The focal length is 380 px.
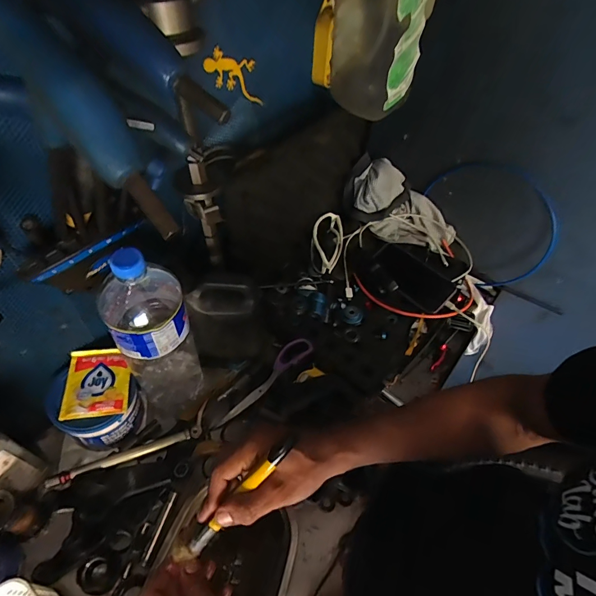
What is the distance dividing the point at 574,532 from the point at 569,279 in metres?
0.576

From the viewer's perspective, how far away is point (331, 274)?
27.32 inches

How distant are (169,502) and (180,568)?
0.447 feet

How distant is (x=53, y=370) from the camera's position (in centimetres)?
49.8

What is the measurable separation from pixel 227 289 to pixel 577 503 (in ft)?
1.327

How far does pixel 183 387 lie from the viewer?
58.8cm

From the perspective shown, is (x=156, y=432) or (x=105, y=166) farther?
(x=156, y=432)

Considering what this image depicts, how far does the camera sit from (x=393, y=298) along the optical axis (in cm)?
64.0

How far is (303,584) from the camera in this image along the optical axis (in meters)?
0.469

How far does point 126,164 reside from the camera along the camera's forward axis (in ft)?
0.607

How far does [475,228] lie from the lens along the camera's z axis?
0.731m

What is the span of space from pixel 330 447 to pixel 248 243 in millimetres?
338

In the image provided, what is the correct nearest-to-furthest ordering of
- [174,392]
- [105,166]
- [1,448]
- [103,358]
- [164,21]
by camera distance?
1. [105,166]
2. [164,21]
3. [1,448]
4. [103,358]
5. [174,392]

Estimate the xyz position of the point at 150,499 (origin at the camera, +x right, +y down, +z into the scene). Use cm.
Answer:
(-19.0, 25.8, 48.4)

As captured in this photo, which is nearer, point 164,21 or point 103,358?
point 164,21

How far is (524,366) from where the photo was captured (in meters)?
0.787

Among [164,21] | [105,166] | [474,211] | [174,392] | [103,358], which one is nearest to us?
[105,166]

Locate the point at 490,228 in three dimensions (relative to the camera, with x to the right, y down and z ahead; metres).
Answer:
(0.364, -0.131, 0.713)

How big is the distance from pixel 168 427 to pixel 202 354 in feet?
0.392

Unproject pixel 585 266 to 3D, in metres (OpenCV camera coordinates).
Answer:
(0.488, -0.054, 0.639)

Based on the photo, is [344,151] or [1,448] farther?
[344,151]

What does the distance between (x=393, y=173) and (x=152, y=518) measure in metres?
0.695

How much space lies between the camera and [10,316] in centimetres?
41.9
